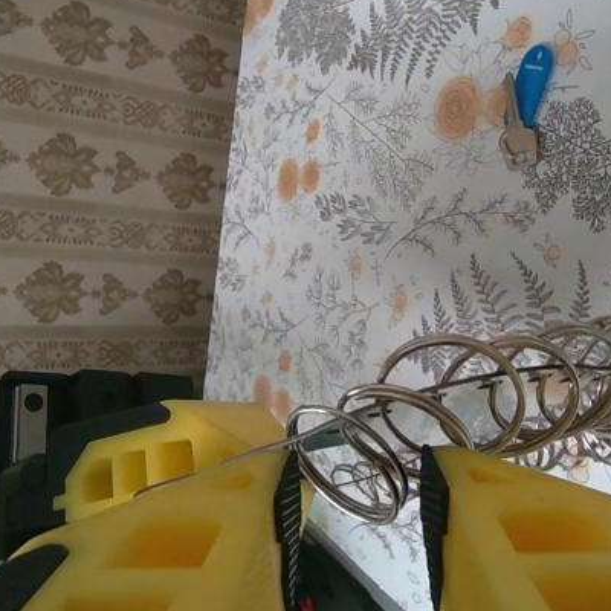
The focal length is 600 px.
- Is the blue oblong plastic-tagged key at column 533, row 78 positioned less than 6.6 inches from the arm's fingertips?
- Nope.
